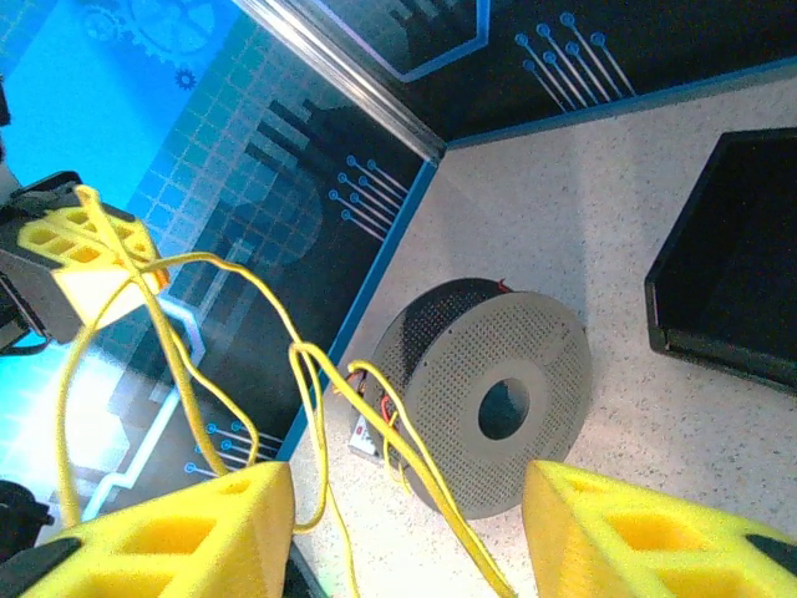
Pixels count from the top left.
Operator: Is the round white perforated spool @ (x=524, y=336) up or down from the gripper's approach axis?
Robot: down
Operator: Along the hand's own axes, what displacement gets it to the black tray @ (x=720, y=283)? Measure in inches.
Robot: 10.7in to the right, 3.8in down, 12.3in forward
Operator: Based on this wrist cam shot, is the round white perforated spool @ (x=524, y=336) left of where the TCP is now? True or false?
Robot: false
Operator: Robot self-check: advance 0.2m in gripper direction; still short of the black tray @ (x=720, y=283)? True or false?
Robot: true
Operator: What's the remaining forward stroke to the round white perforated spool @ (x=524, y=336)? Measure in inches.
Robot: 10.8in
